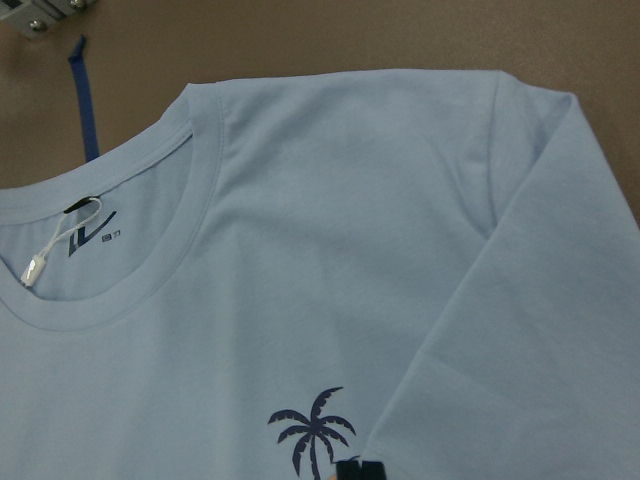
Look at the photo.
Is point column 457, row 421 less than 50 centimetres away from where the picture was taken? yes
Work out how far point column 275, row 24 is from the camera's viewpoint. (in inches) 10.2 inches
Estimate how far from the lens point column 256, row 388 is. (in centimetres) 22.2 centimetres
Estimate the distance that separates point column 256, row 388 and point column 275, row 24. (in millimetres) 196 millimetres
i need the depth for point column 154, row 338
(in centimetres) 24.4 centimetres
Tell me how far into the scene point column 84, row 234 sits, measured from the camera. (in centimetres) 27.2 centimetres
